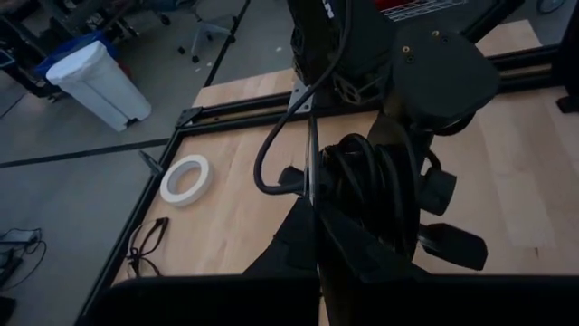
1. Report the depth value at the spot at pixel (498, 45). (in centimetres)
52.2
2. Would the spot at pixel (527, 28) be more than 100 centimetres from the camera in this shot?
nope
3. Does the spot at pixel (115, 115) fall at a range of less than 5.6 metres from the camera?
yep
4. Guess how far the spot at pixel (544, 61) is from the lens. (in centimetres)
46.1
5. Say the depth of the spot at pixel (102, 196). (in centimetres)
204.6
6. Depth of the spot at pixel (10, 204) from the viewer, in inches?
95.8
